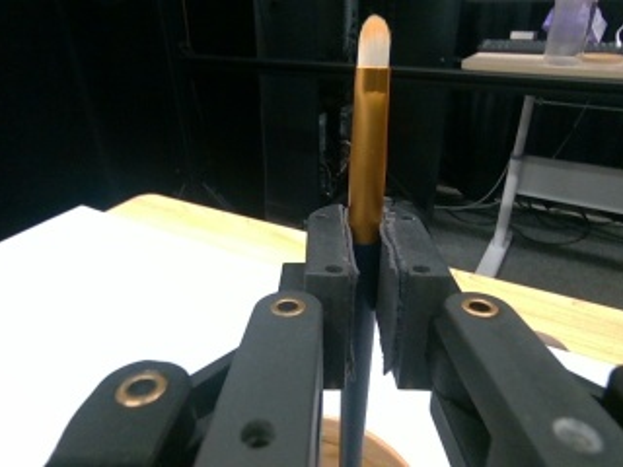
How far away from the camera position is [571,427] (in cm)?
4.6

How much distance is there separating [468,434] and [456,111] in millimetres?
1873

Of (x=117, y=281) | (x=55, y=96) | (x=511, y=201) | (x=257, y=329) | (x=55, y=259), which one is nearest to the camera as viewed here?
(x=257, y=329)

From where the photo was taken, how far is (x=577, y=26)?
92.1 centimetres

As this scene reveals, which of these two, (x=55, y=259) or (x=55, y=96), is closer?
(x=55, y=259)

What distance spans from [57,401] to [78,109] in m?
1.151

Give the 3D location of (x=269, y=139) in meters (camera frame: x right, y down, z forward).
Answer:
(-0.137, -0.314, 1.412)

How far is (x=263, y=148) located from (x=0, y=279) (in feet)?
3.432

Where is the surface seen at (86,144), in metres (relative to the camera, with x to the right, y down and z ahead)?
(-0.661, -0.261, 1.264)

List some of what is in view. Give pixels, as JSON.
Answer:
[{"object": "thin brush", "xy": [366, 127]}]

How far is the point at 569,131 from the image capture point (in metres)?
1.412

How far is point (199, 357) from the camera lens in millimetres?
320

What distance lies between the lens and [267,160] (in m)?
1.431

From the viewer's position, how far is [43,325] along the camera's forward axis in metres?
0.359

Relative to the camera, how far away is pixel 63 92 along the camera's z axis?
1.174 meters

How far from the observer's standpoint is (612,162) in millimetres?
1377

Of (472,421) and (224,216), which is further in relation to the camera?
(224,216)

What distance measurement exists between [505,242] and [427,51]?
0.773 meters
